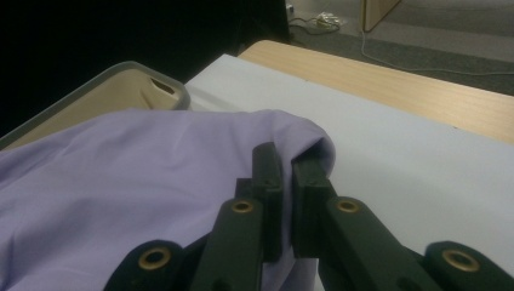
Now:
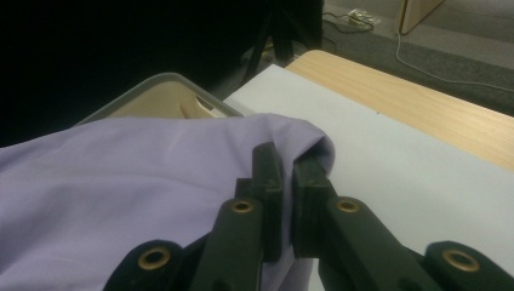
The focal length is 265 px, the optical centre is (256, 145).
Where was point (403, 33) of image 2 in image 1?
[366, 30]
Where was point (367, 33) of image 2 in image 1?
[335, 33]
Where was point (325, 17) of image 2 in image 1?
[296, 22]
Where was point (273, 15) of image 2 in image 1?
[243, 22]
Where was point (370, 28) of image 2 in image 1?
[336, 29]
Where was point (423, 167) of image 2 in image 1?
[337, 116]
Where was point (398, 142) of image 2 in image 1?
[320, 100]
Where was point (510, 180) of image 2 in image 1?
[400, 116]
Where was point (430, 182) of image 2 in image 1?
[342, 125]
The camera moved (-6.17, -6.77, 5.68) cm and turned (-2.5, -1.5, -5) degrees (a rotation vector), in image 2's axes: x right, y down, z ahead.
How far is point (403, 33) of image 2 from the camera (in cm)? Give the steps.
Match in image 1: (366, 30)
Lens distortion: small
With the camera's turn undone = (366, 30) rotated by (2.5, 1.5, 5) degrees = (387, 25)
Parallax in x = 387 − 403 = -16 px
Pixels from centre = 387 − 256 = 131 px
Depth = (focal length × move right − pixels from centre × move ahead) ÷ parallax = (265 × (-6.17) − 131 × 5.68) ÷ (-16) = (-1635.05 − 744.08) ÷ (-16) = -2379.13 ÷ (-16) = 148.7 cm
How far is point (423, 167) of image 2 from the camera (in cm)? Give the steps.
Match in image 1: (337, 116)
Lens distortion: small
With the camera's turn undone = (337, 116) rotated by (2.5, 1.5, 5) degrees = (348, 112)
Parallax in x = 348 − 423 = -75 px
Pixels from centre = 348 − 256 = 92 px
Depth = (focal length × move right − pixels from centre × move ahead) ÷ parallax = (265 × (-6.17) − 92 × 5.68) ÷ (-75) = (-1635.05 − 522.56) ÷ (-75) = -2157.61 ÷ (-75) = 28.8 cm
